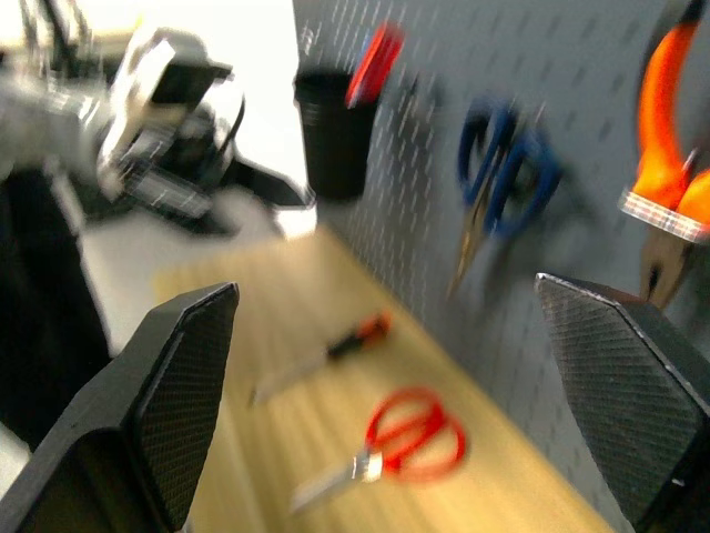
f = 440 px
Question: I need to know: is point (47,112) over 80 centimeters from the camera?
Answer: No.

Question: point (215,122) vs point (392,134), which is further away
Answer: Point (392,134).

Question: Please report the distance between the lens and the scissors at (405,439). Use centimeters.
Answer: Approximately 39.6 centimeters.

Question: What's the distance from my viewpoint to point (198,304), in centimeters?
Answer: Approximately 8.3 centimeters.

